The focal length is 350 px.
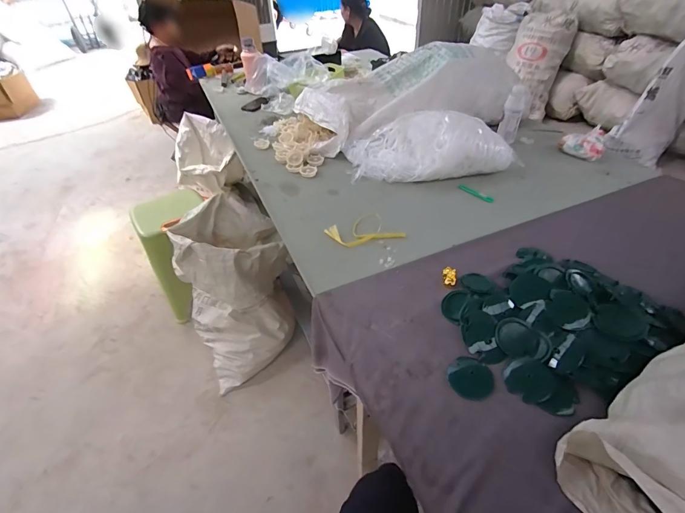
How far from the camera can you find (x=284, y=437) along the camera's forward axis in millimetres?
1112

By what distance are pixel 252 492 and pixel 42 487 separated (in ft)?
2.150

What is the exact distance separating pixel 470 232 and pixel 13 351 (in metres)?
1.809

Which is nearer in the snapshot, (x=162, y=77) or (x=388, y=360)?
(x=388, y=360)

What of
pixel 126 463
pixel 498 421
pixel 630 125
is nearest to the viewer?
pixel 498 421

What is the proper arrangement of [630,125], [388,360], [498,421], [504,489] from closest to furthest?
[504,489], [498,421], [388,360], [630,125]

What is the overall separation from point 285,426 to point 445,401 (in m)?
0.746

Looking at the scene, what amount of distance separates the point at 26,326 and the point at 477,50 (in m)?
2.107

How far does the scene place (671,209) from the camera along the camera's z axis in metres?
0.862

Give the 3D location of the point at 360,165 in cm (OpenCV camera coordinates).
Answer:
(5.5, -28.0, 107.4)

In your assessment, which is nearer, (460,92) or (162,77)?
(460,92)

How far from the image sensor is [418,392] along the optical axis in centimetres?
56.3

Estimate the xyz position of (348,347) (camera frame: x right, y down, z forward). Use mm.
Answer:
(11, 166, 639)

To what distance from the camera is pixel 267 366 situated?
4.147 feet

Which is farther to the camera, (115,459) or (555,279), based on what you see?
(115,459)

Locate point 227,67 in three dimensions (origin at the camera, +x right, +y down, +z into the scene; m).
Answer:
(-0.627, -1.028, 1.902)

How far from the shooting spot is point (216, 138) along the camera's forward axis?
1.642 meters

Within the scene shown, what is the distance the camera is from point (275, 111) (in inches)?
59.87

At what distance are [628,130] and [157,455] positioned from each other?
9.020ft

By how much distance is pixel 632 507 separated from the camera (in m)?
0.440

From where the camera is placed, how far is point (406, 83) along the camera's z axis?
4.163 ft

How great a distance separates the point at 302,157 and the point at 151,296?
3.084 ft

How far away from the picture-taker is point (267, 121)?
1.448 meters
